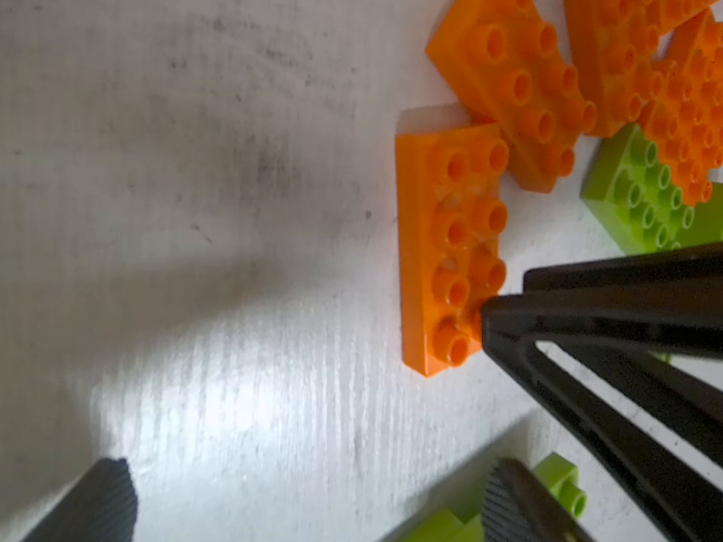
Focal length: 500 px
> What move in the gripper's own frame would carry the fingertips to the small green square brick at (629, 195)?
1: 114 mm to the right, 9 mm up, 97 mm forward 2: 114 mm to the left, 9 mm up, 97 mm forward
1
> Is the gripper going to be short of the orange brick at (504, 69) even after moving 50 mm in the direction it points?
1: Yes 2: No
1
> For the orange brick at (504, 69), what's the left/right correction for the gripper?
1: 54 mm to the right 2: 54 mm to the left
1
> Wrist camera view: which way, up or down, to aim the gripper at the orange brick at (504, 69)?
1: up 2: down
1
